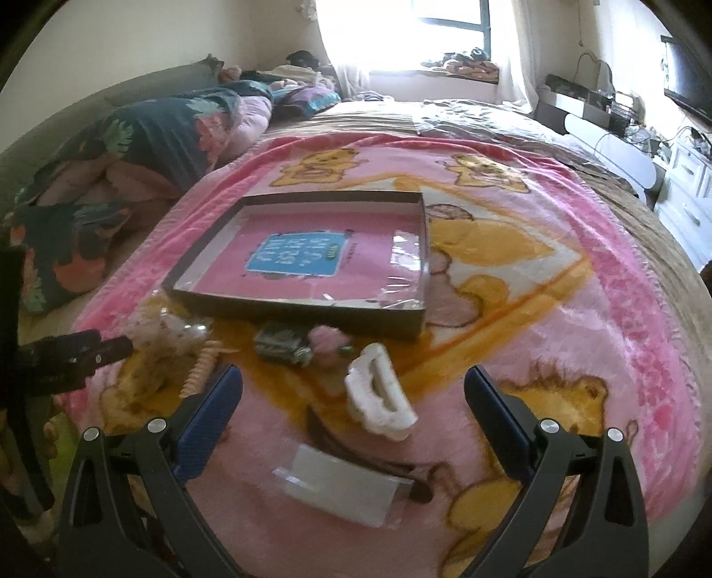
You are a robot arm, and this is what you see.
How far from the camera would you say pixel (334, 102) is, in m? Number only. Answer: 1.35
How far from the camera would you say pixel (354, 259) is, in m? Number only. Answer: 0.32
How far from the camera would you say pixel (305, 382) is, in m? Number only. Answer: 0.22
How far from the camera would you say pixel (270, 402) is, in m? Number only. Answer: 0.20
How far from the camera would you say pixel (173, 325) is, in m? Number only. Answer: 0.21
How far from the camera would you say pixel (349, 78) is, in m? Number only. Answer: 2.01
